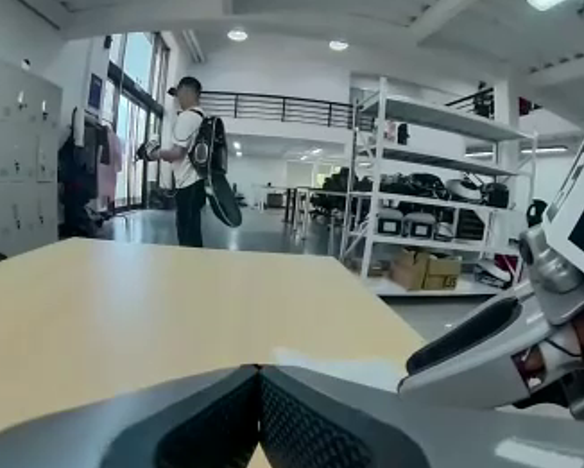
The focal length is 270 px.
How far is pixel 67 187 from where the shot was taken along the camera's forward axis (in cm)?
237.4

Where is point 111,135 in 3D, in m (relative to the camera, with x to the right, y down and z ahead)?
(-2.191, -1.245, 2.800)

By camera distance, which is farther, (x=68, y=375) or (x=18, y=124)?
(x=18, y=124)

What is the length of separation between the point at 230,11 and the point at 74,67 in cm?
189.9

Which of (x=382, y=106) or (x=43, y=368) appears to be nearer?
(x=43, y=368)

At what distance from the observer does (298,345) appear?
0.38 meters

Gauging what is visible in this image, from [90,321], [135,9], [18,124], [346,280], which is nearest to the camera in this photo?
[90,321]

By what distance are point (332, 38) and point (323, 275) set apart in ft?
8.77

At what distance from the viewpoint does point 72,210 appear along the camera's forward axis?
2458 mm

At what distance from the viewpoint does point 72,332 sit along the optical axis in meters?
0.30

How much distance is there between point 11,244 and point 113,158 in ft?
6.15

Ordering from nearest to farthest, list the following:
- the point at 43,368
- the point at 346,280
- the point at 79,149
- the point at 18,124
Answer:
the point at 43,368 < the point at 346,280 < the point at 18,124 < the point at 79,149

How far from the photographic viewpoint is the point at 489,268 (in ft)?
8.60

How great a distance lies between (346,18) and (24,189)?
321.6 centimetres

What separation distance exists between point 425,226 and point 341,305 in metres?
2.17

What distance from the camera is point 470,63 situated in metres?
2.56

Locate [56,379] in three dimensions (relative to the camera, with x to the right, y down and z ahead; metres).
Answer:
(-0.260, 0.165, 0.214)

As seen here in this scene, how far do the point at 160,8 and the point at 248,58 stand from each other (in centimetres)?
237.1

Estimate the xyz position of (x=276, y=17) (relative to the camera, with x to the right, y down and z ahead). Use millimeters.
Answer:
(-92, -2037, 2154)

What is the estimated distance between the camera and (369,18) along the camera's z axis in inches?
90.42

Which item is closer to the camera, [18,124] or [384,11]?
[18,124]

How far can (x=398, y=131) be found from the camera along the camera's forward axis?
2125mm

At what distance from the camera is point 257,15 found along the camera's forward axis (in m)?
2.12
